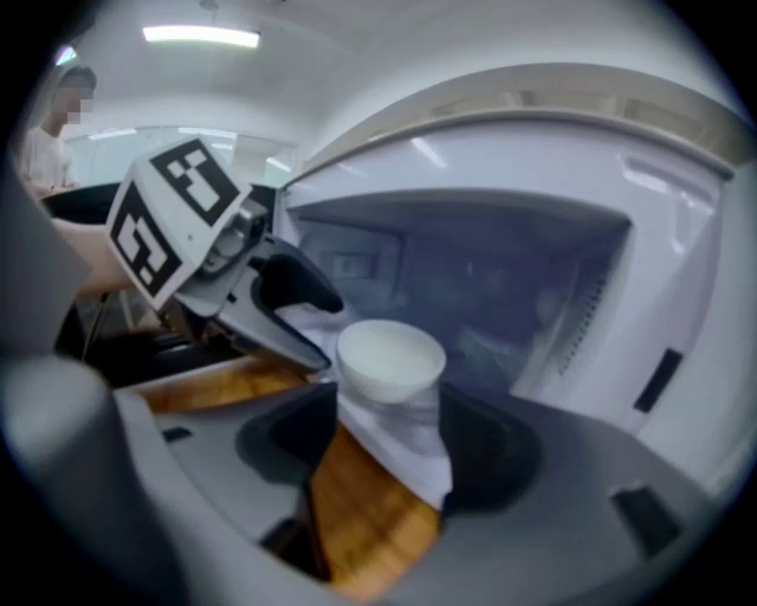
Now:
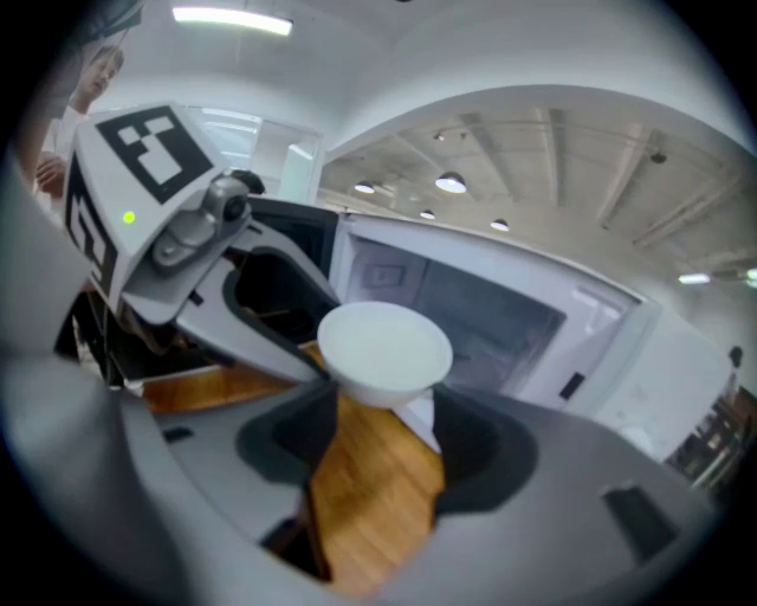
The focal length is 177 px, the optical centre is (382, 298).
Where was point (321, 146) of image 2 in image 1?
[297, 156]
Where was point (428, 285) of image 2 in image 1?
[407, 273]
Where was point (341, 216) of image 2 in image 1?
[278, 190]
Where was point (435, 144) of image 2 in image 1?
hidden
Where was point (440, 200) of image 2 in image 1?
hidden
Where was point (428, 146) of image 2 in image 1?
hidden
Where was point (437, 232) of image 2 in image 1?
[366, 154]
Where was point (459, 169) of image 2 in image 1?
hidden
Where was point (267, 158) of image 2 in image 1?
[245, 172]
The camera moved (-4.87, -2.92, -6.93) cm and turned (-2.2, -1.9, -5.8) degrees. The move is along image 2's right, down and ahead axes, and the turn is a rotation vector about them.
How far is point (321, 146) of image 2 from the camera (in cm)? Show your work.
In image 1: (297, 156)
Lens distortion: too large to triangulate
Depth ≈ 216.4 cm
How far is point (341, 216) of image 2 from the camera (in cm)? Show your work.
In image 1: (278, 190)
Lens distortion: too large to triangulate
Depth ≈ 25.5 cm
